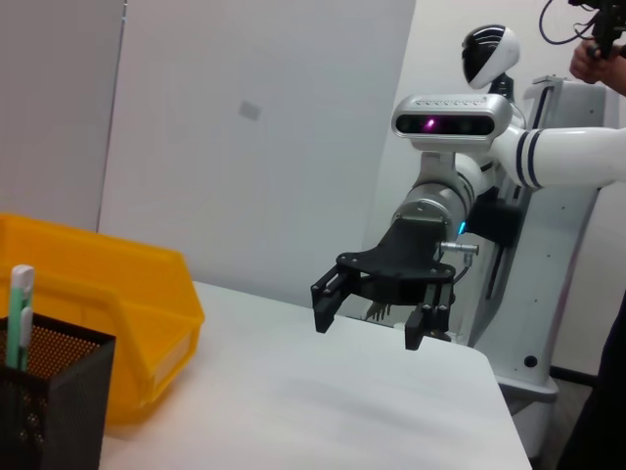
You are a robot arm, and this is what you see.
Operator: How far is the spot at (138, 17) from me, looking through this camera?
A. 23 cm B. 85 cm C. 55 cm D. 36 cm
Robot: B
Operator: how far away is the spot at (301, 245) from the camera in this shot
A. 186 cm B. 89 cm C. 128 cm D. 61 cm
Robot: B
Operator: How much greater is the camera distance to the spot at (581, 327) than to the spot at (164, 278)?
A. 158 cm B. 229 cm
Robot: B
Operator: How far is the spot at (25, 51) from me, looking through this camera?
A. 32 cm B. 64 cm
Robot: B
Operator: Would you say the spot at (257, 353) sits under 100 cm away from the camera?
A. No B. Yes
Robot: B
Operator: Straight-line distance, the spot at (301, 245) to the spot at (545, 442)?
A. 179 cm B. 85 cm
Robot: A
Operator: Need depth of the spot at (545, 442) from the camera.
A. 140 cm B. 224 cm
Robot: B
